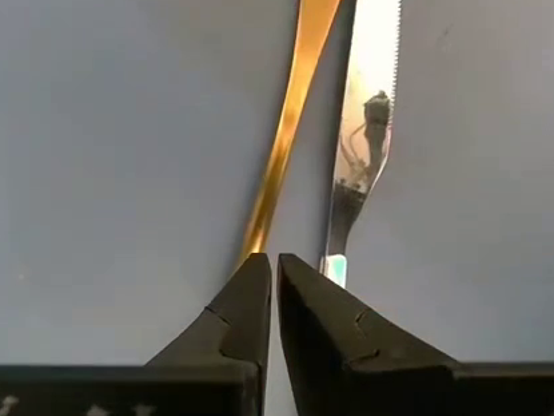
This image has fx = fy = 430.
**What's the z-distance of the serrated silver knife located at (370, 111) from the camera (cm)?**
13 cm

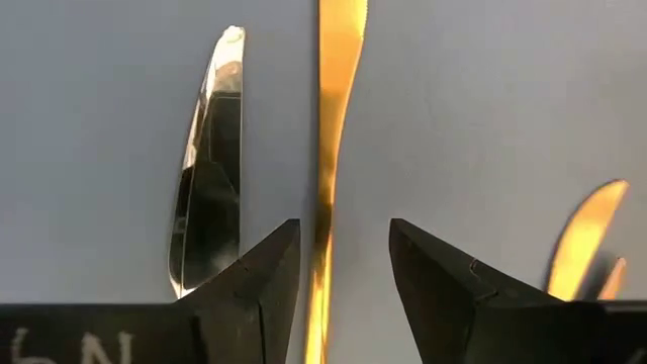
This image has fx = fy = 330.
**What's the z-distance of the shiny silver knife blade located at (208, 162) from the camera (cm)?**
11 cm

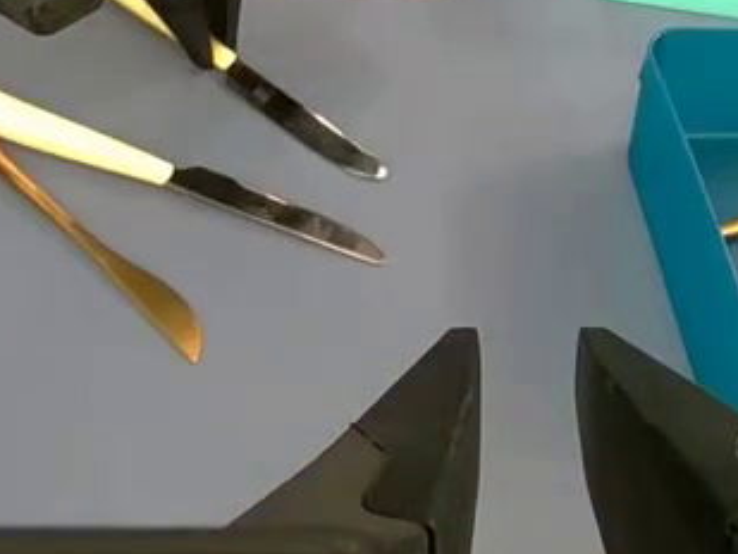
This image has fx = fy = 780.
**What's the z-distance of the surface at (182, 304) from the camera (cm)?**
34 cm

